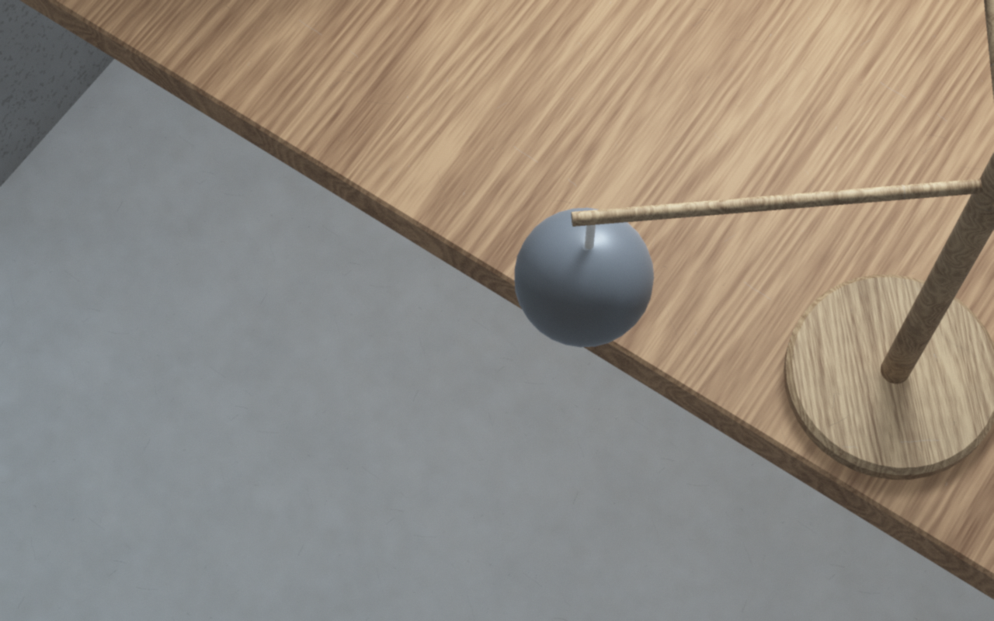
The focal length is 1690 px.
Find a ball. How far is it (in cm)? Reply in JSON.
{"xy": [583, 280], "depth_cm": 70.9}
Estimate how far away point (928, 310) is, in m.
0.80
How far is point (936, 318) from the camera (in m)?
0.81
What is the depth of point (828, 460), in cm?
88.4
